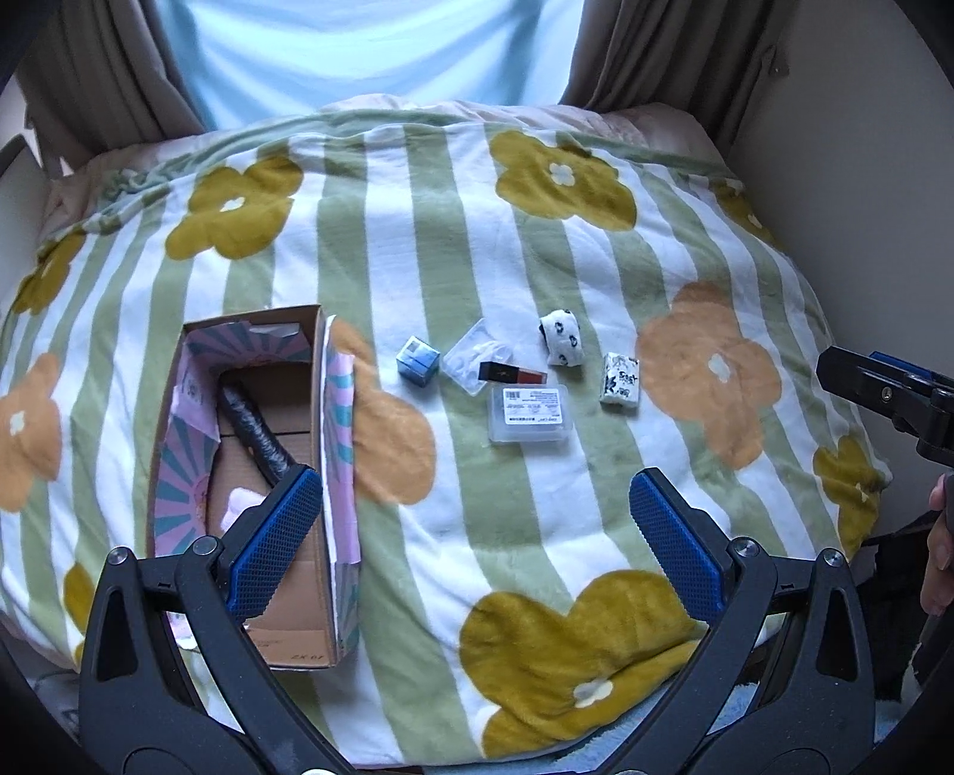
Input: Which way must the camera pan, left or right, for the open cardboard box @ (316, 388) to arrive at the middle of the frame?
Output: Left
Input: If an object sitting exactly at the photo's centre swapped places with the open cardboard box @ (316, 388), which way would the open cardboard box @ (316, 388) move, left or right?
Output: Right
